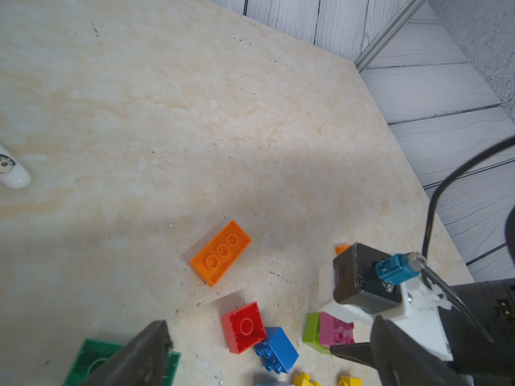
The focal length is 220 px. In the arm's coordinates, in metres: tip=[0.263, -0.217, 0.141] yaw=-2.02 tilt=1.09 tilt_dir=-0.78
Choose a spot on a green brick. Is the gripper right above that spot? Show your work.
Green brick: at (88, 356)
Where the gripper would land: (189, 333)
Error right in the picture ≈ -0.068 m
Error up in the picture ≈ -0.014 m
Picture right, in the arm's axes = (cos(yaw), sin(yaw)) = (cos(-2.02), sin(-2.02)) = (-0.434, -0.901)
Picture up, in the arm's axes = (-sin(yaw), cos(yaw)) = (0.901, -0.434)
Move = error right × picture right + error up × picture up = -0.068 × (-0.434, -0.901) + (-0.014) × (0.901, -0.434) = (0.017, 0.067) m
Goal = tip + move = (0.263, -0.217) + (0.017, 0.067) = (0.280, -0.150) m
Length of the move = √(0.017² + 0.067²) = 0.069 m
Lined up (within 0.02 m)? 0.069 ≥ 0.02, so no
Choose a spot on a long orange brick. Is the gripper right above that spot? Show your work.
Long orange brick: at (221, 252)
Where the gripper would land: (189, 333)
Error right in the picture ≈ 0.019 m
Error up in the picture ≈ 0.067 m
Picture right, in the arm's axes = (cos(yaw), sin(yaw)) = (cos(-2.02), sin(-2.02)) = (-0.434, -0.901)
Picture up, in the arm's axes = (-sin(yaw), cos(yaw)) = (0.901, -0.434)
Move = error right × picture right + error up × picture up = 0.019 × (-0.434, -0.901) + 0.067 × (0.901, -0.434) = (0.052, -0.046) m
Goal = tip + move = (0.263, -0.217) + (0.052, -0.046) = (0.315, -0.263) m
Length of the move = √(0.052² + (-0.046)²) = 0.069 m
Lined up (within 0.02 m)? 0.069 ≥ 0.02, so no
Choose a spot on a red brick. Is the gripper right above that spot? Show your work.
Red brick: at (244, 325)
Where the gripper would land: (189, 333)
Error right in the picture ≈ 0.044 m
Error up in the picture ≈ 0.005 m
Picture right, in the arm's axes = (cos(yaw), sin(yaw)) = (cos(-2.02), sin(-2.02)) = (-0.434, -0.901)
Picture up, in the arm's axes = (-sin(yaw), cos(yaw)) = (0.901, -0.434)
Move = error right × picture right + error up × picture up = 0.044 × (-0.434, -0.901) + 0.005 × (0.901, -0.434) = (-0.015, -0.042) m
Goal = tip + move = (0.263, -0.217) + (-0.015, -0.042) = (0.248, -0.259) m
Length of the move = √((-0.015)² + (-0.042)²) = 0.045 m
Lined up (within 0.02 m)? 0.045 ≥ 0.02, so no
